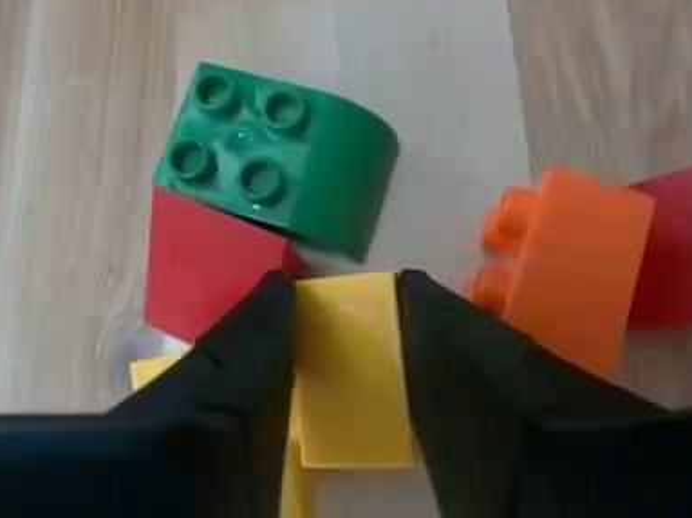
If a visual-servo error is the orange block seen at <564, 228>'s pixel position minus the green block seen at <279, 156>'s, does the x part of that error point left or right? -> Right
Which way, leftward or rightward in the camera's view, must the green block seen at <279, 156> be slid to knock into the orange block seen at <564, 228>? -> Rightward
